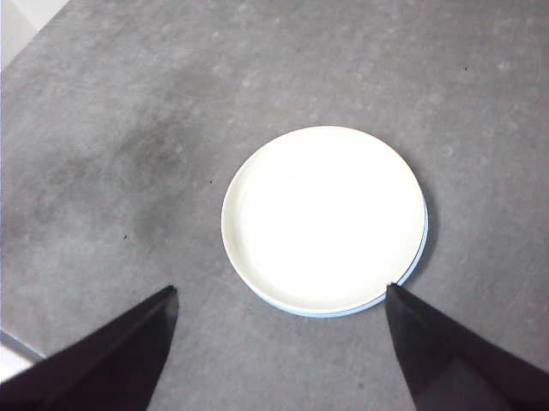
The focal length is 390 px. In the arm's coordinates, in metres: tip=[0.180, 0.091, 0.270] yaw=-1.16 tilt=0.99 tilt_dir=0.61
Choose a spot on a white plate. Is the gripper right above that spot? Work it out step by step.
White plate: pixel (324, 211)
Spot straight below the gripper: (368, 401)
Offset right in the picture ≈ -0.023 m
Offset up in the picture ≈ 0.181 m
Picture right, in the arm's axes = (cos(yaw), sin(yaw)) = (cos(-1.16), sin(-1.16)) = (0.399, -0.917)
Picture up, in the arm's axes = (-sin(yaw), cos(yaw)) = (0.917, 0.399)
Move = offset right × picture right + offset up × picture up = -0.023 × (0.399, -0.917) + 0.181 × (0.917, 0.399) = (0.157, 0.093) m
New position = tip + move = (0.180, 0.091) + (0.157, 0.093) = (0.337, 0.184) m
Distance to move = √(0.157² + 0.093²) = 0.182 m
Lined up (within 0.02 m)? 0.182 ≥ 0.02, so no
